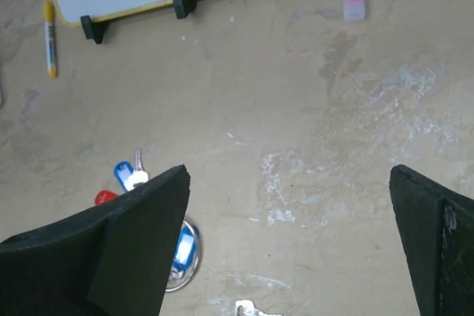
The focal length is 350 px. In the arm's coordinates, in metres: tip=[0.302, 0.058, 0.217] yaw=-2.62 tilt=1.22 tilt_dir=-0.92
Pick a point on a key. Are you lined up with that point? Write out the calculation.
Key: at (248, 314)
Spot straight below the gripper: (355, 215)
Offset right in the image ≈ -0.110 m
Offset up in the image ≈ -0.094 m
Image right, in the arm's axes = (cos(yaw), sin(yaw)) = (cos(-2.62), sin(-2.62)) = (-0.867, -0.498)
Image up, in the arm's axes = (-sin(yaw), cos(yaw)) = (0.498, -0.867)
Move = offset right × image right + offset up × image up = -0.110 × (-0.867, -0.498) + (-0.094) × (0.498, -0.867) = (0.049, 0.136) m
Goal = tip + move = (0.302, 0.058) + (0.049, 0.136) = (0.351, 0.194) m
Length of the move = √(0.049² + 0.136²) = 0.145 m
Lined up (within 0.02 m)? 0.145 ≥ 0.02, so no
